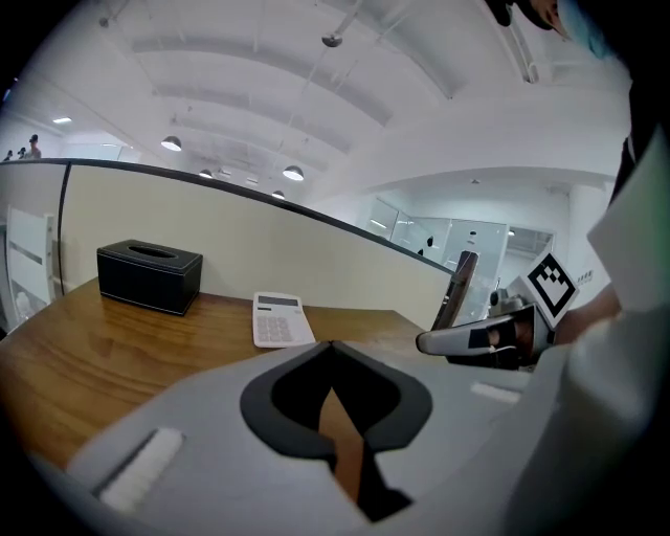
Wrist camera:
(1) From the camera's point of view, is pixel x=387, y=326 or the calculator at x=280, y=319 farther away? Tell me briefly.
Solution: Of the calculator at x=280, y=319 and pixel x=387, y=326, the more remote from the camera is pixel x=387, y=326.
